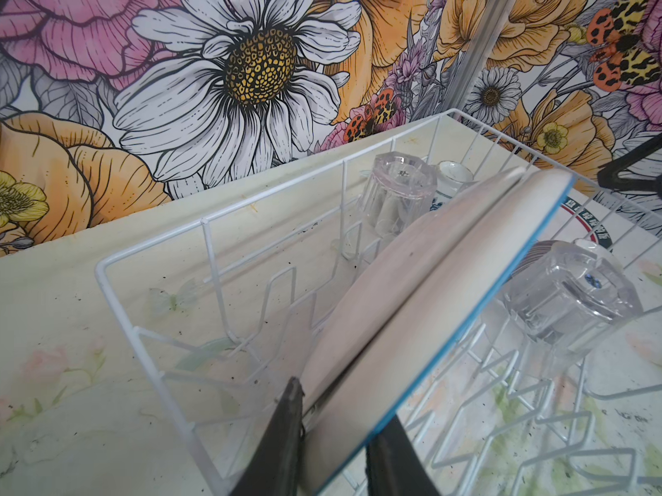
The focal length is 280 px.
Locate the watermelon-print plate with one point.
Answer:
(442, 301)

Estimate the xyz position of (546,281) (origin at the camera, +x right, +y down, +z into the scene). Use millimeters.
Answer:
(164, 24, 211)

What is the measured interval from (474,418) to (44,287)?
1.316 ft

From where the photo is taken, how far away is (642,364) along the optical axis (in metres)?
0.317

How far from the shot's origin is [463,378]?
0.269 m

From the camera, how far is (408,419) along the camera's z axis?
23.9 cm

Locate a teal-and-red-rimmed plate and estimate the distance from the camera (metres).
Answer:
[588, 219], 0.453 metres

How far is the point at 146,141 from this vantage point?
1.008ft

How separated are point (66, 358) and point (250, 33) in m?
0.341

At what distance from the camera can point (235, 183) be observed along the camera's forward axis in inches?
15.40

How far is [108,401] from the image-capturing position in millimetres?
213

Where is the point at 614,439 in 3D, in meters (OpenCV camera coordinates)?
(0.262, 0.165, 0.260)

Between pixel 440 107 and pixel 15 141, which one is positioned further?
pixel 440 107

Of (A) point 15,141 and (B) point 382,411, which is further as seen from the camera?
(A) point 15,141

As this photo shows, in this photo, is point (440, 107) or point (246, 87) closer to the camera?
point (246, 87)

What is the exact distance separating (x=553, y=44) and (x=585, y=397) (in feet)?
2.069

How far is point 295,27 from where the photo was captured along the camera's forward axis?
33.8 cm

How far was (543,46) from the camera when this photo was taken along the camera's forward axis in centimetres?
56.5

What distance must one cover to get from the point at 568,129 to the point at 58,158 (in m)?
0.857
